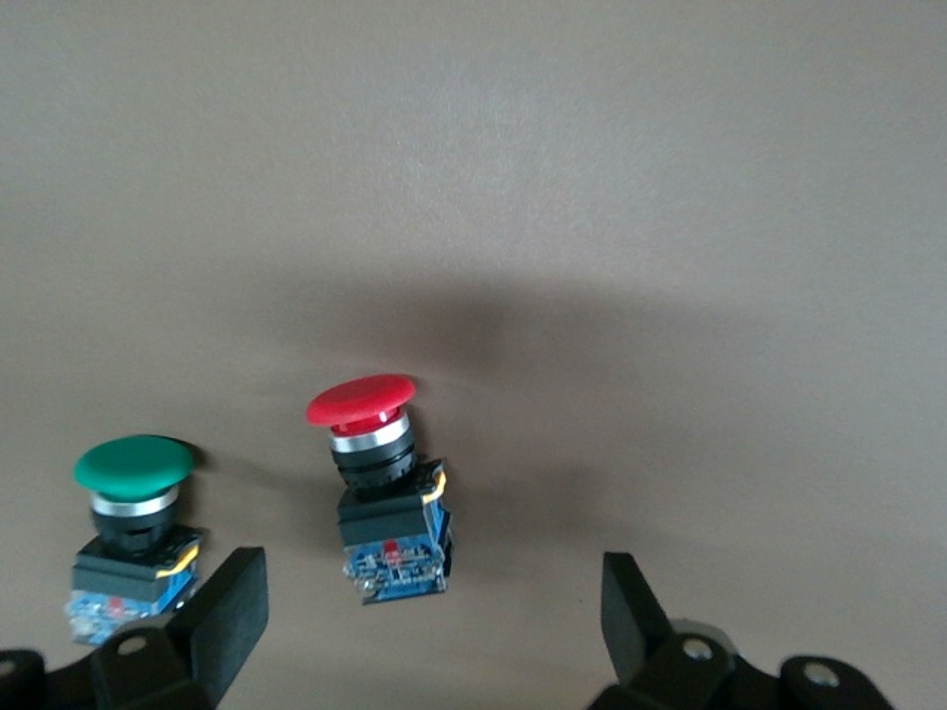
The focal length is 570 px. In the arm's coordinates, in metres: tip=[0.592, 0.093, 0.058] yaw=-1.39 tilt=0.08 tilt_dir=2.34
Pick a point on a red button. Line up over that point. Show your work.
Red button: at (357, 407)
Where the gripper would land: (459, 480)
Error right in the picture ~ -0.030 m
Error up in the picture ~ 0.039 m
Picture right, in the arm's axes = (cos(yaw), sin(yaw)) = (cos(-1.39), sin(-1.39)) = (0.180, -0.984)
Picture up, in the arm's axes = (-sin(yaw), cos(yaw)) = (0.984, 0.180)
Move = error right * picture right + error up * picture up = -0.030 * (0.180, -0.984) + 0.039 * (0.984, 0.180) = (0.033, 0.037) m
Goal = tip + move = (0.592, 0.093) + (0.033, 0.037) = (0.625, 0.130) m
Distance to move = sqrt(0.033**2 + 0.037**2) = 0.050 m
Lined up to begin with (within 0.02 m)? 0.050 >= 0.02, so no
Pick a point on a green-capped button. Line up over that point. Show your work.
Green-capped button: at (133, 466)
Where the gripper would land: (459, 480)
Error right in the picture ~ -0.116 m
Error up in the picture ~ 0.014 m
Picture right, in the arm's axes = (cos(yaw), sin(yaw)) = (cos(-1.39), sin(-1.39)) = (0.180, -0.984)
Picture up, in the arm's axes = (-sin(yaw), cos(yaw)) = (0.984, 0.180)
Move = error right * picture right + error up * picture up = -0.116 * (0.180, -0.984) + 0.014 * (0.984, 0.180) = (-0.007, 0.117) m
Goal = tip + move = (0.592, 0.093) + (-0.007, 0.117) = (0.585, 0.210) m
Distance to move = sqrt((-0.007)**2 + 0.117**2) = 0.117 m
Lined up to begin with (within 0.02 m)? 0.117 >= 0.02, so no
